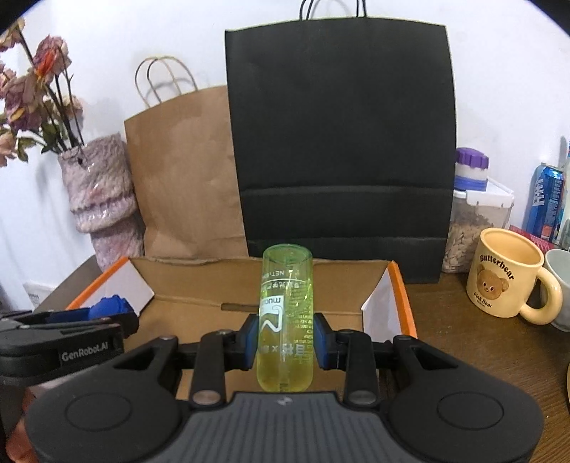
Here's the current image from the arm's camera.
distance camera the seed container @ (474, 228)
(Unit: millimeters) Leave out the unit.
285

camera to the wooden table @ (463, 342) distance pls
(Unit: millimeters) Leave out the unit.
222

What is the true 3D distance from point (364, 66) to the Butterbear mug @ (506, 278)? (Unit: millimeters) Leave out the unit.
274

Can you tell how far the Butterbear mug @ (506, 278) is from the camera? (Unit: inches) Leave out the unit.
8.5

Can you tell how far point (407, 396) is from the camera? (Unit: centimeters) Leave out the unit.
5.3

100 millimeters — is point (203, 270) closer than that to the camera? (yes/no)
no

